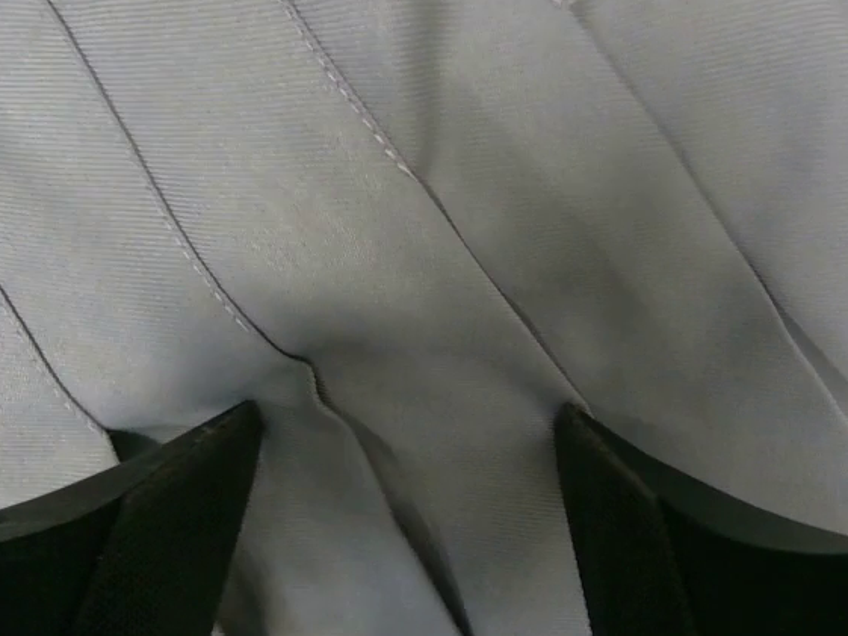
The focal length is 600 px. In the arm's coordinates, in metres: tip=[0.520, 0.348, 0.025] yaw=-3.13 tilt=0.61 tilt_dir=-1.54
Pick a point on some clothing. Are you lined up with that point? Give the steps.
Clothing: at (386, 162)
Where the gripper would land if it went straight down: (405, 414)
Gap right in the image ≈ -0.003 m
Gap up in the image ≈ 0.060 m
Image right, in the arm's axes = (cos(yaw), sin(yaw)) = (cos(-3.13), sin(-3.13)) = (-1.000, -0.012)
Image up, in the arm's axes = (-sin(yaw), cos(yaw)) = (0.012, -1.000)
Move = gap right · image right + gap up · image up = -0.003 · (-1.000, -0.012) + 0.060 · (0.012, -1.000) = (0.004, -0.060) m
Target = tip + move = (0.520, 0.348) + (0.004, -0.060) = (0.524, 0.288) m
Distance to move = √(0.004² + (-0.060)²) = 0.060 m
Lined up (within 0.02 m)? 0.060 ≥ 0.02, so no
